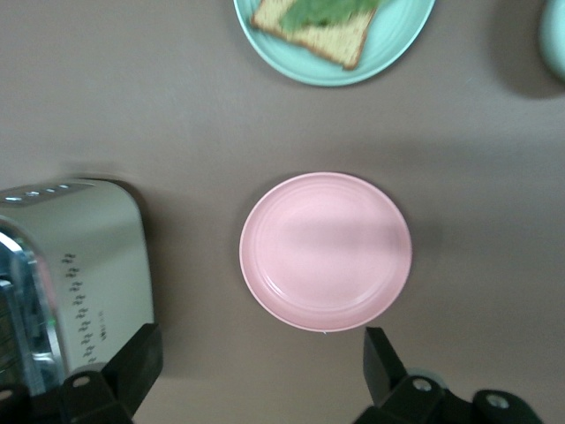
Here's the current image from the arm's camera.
Answer up or down. In the frame, which way is the pink plate at (327, 246) from the blue plate at (399, 19)? Format: JSON Answer: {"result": "down"}
Would the pink plate at (327, 246) turn out narrow enough for fingers spreading to 48 centimetres? Format: JSON Answer: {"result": true}
Which way must the blue plate at (399, 19) move to be centred horizontally in the photo, right or left? Format: JSON Answer: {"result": "left"}
